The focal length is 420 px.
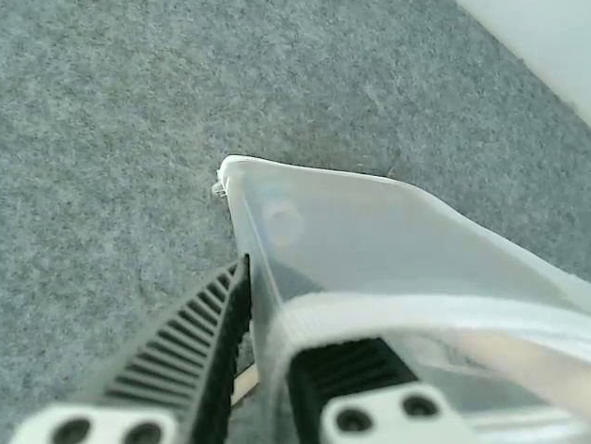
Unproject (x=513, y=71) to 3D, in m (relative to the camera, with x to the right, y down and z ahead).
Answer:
(0.183, -0.127, 0.359)

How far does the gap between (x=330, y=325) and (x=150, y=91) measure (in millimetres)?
218

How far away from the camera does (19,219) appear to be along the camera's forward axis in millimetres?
232

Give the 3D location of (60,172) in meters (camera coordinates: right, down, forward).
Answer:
(-0.133, -0.028, 0.241)

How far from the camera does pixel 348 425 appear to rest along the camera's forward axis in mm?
74

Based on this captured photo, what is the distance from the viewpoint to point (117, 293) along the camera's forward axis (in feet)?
0.798

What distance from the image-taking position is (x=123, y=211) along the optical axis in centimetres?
24.9

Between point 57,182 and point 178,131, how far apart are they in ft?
0.243

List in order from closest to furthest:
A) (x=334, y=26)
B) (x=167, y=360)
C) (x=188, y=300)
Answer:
1. (x=167, y=360)
2. (x=188, y=300)
3. (x=334, y=26)

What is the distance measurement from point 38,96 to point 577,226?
1.350 feet

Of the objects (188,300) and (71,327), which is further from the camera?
(71,327)

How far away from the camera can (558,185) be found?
36.1cm

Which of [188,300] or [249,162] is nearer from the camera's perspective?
[188,300]

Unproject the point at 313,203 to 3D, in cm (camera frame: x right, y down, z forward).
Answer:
(1.1, -1.2, 26.8)

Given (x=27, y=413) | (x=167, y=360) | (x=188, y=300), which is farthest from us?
(x=27, y=413)

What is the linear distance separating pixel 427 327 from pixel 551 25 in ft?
1.097

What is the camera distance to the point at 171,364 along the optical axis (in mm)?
89

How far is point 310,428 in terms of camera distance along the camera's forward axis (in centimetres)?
8.4

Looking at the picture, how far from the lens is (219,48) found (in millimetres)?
280

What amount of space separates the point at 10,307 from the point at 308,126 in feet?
0.680

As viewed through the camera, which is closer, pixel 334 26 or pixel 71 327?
pixel 71 327

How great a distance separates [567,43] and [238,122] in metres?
0.272

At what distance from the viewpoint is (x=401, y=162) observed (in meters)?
0.316
